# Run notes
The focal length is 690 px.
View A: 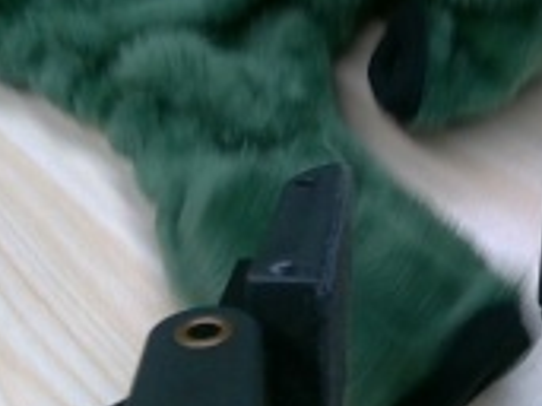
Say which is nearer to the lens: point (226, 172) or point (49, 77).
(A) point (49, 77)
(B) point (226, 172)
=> B
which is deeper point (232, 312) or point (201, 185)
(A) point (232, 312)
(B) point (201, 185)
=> B
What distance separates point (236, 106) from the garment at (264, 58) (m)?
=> 0.019 m.
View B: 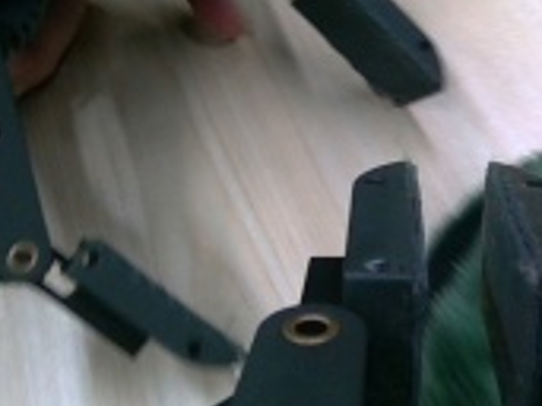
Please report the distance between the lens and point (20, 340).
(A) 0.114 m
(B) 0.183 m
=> B
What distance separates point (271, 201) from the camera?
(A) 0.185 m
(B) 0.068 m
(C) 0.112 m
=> A
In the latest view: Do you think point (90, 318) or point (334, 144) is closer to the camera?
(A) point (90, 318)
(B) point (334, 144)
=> A
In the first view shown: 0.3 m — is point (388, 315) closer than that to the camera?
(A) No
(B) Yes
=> B
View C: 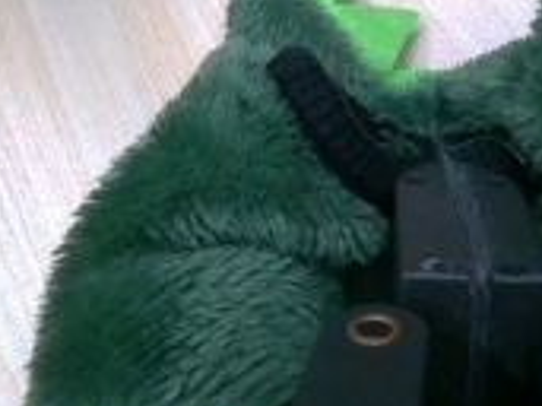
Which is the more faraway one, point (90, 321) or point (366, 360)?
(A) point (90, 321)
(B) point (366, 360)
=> A
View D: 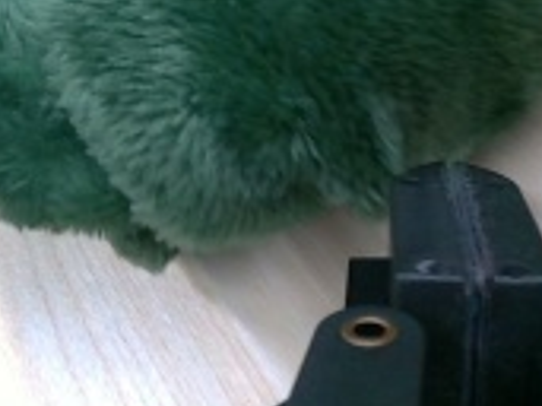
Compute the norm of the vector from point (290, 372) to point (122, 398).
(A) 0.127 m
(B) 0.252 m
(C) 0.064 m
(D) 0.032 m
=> D
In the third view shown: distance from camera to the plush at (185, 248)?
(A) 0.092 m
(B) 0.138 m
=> A
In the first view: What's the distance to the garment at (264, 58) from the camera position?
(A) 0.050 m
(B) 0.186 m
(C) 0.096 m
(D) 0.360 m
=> B
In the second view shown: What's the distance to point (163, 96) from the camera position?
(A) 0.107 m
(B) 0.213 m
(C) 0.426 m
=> B
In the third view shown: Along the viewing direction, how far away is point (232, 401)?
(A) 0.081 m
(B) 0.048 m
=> A
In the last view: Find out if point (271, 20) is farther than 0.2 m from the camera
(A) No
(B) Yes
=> A
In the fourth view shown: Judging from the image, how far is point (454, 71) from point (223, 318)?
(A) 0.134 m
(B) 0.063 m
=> B
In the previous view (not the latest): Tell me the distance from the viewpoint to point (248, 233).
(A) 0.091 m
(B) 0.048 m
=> A
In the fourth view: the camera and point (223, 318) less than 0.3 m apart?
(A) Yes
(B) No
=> A
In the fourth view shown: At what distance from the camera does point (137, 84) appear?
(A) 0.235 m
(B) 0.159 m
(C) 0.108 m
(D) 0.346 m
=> C
